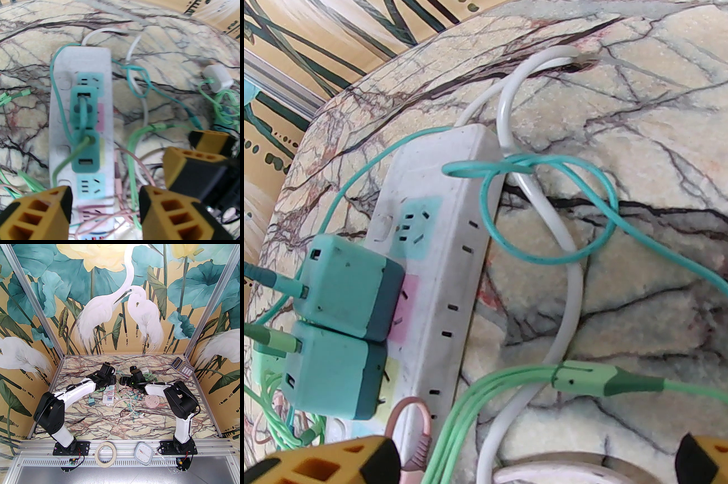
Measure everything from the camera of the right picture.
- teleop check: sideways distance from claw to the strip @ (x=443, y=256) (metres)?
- 0.048 m to the left
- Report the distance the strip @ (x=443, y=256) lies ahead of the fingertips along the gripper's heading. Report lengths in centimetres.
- 9.2 cm
